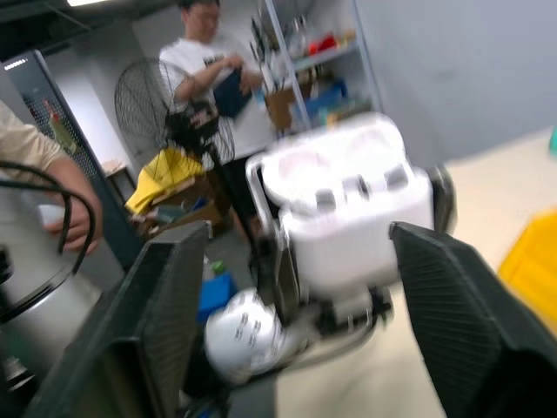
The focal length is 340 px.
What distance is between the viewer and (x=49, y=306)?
244 mm

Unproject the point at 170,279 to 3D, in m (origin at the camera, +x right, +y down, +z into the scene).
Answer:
(-0.020, 0.015, 0.067)

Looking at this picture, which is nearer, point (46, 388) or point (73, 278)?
point (46, 388)

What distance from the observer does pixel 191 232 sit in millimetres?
87

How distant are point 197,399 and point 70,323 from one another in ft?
0.402

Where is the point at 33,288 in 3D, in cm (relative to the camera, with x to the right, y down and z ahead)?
(-17.2, 6.0, 24.0)

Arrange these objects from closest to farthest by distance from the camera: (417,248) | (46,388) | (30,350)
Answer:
(46,388) < (417,248) < (30,350)

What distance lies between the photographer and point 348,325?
0.262m

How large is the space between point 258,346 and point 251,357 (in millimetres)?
12

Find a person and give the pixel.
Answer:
[218, 74]

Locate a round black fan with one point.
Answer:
(151, 110)

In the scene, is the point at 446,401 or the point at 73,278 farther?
the point at 73,278

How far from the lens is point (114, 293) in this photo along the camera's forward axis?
0.209 feet

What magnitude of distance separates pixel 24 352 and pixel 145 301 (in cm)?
25.1

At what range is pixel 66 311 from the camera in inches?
10.00

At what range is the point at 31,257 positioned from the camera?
246 millimetres

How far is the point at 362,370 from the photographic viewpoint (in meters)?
0.307

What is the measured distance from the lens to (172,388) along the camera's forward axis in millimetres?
71

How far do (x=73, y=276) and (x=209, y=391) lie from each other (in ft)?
0.487
